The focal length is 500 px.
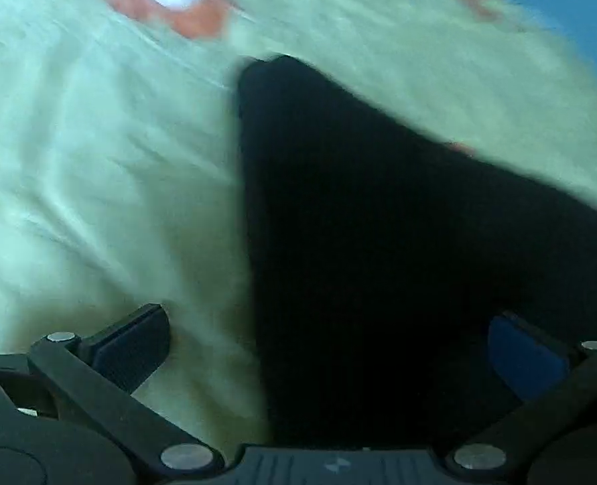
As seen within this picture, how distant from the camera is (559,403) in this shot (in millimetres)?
74

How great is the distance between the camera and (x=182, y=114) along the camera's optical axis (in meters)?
0.210

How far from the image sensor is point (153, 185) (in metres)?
0.179

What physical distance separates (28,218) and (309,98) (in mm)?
123

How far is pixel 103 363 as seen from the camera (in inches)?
4.10

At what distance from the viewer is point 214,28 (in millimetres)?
263

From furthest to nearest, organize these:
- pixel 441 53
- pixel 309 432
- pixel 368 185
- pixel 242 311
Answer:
pixel 441 53 → pixel 368 185 → pixel 242 311 → pixel 309 432

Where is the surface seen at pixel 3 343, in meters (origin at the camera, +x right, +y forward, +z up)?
(-0.083, 0.122, -0.030)

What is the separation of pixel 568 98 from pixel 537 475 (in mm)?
502

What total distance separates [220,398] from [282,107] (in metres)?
0.117

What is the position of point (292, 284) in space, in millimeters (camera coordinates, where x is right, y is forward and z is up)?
(-2, 164, -14)

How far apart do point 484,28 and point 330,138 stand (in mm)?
379

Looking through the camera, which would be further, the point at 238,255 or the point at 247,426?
the point at 238,255

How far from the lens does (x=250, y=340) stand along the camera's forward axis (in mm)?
158

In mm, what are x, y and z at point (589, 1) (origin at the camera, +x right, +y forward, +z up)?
(759, 1040, 621)

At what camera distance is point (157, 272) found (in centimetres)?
15.9

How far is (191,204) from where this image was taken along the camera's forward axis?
18.2 cm

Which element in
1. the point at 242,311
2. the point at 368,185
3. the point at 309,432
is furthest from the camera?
the point at 368,185

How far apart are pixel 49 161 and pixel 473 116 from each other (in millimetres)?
273

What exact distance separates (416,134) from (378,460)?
185 millimetres

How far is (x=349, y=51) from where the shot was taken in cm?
31.1

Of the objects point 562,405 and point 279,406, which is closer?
point 562,405

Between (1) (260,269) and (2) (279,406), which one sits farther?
(1) (260,269)
